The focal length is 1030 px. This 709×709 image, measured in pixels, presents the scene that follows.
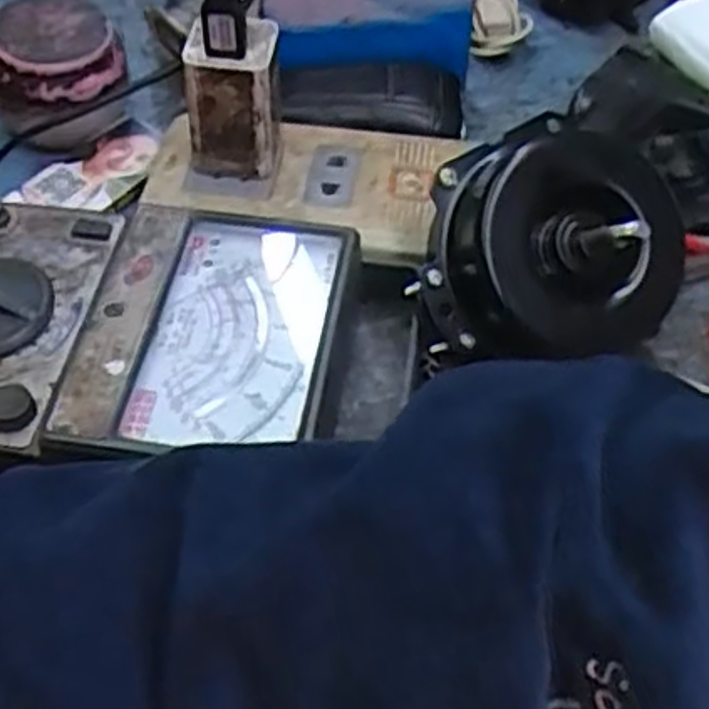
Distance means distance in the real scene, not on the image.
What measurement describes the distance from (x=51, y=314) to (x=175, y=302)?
44 millimetres

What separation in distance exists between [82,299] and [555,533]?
0.784 ft

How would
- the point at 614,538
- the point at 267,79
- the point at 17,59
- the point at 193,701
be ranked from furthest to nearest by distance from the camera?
the point at 17,59 > the point at 267,79 > the point at 193,701 > the point at 614,538

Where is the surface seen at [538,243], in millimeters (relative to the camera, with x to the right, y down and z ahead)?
(66, -39, 366)

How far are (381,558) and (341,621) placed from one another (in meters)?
0.014

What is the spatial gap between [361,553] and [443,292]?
18.6 cm

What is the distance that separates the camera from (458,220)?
378 mm

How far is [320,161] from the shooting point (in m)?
0.438

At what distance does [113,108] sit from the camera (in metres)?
0.484

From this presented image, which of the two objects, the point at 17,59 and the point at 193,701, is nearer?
the point at 193,701

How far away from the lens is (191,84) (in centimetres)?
39.8

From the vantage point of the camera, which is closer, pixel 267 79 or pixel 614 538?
pixel 614 538

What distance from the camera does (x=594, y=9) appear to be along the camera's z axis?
22.18 inches

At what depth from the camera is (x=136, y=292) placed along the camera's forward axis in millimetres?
373

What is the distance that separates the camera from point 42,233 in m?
0.399

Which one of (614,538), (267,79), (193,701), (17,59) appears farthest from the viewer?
(17,59)

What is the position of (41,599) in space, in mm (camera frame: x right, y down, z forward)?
(-70, 55, 236)

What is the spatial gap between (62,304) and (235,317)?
0.064 metres

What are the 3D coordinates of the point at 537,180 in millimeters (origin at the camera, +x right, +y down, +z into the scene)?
(64, -61, 356)

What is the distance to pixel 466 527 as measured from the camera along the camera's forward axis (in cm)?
19.8

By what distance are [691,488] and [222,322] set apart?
219 millimetres

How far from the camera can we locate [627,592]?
0.182 meters

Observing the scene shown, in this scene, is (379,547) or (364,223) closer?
(379,547)
